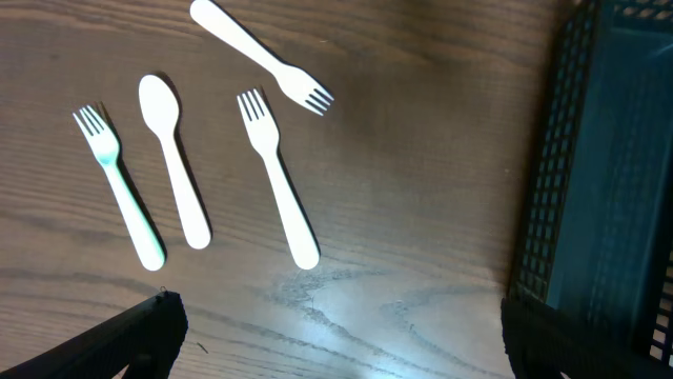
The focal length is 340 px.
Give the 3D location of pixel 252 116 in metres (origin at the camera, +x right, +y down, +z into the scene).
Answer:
(-0.077, -0.066, 0.306)

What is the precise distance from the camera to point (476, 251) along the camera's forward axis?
290mm

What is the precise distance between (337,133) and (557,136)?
0.565ft

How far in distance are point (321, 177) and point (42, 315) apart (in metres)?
0.300

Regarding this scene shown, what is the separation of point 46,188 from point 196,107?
0.167 meters

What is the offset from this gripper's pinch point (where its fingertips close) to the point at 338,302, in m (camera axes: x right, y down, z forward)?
(0.000, 0.065, 0.205)

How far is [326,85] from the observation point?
302 mm

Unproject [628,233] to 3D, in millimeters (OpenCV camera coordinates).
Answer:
(235, 35, 274)

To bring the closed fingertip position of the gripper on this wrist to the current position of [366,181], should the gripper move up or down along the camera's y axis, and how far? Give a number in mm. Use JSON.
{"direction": "up", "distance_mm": 41}

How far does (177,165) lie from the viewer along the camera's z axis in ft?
1.019

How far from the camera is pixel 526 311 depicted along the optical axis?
83mm

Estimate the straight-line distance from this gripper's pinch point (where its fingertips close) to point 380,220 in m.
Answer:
0.205

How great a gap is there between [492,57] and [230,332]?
33.4 cm

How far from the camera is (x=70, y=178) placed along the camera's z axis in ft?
1.056

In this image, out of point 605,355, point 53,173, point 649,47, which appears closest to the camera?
point 605,355

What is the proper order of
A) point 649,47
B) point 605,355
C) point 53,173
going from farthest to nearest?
point 53,173 > point 649,47 > point 605,355

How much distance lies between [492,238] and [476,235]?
13mm

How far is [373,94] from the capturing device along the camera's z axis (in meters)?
0.298

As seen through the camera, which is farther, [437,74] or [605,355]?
[437,74]

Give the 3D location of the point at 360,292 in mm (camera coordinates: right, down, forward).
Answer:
(19, 89, 298)

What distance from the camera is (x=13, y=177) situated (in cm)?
32.7

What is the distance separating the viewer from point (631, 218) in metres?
0.274

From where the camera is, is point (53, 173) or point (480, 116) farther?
point (53, 173)

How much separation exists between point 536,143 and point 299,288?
239 millimetres

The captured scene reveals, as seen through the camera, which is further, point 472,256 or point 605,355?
point 472,256

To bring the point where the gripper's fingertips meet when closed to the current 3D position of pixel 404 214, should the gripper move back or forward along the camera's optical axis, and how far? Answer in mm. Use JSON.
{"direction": "forward", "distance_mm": 200}

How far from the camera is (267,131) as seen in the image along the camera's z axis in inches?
11.98
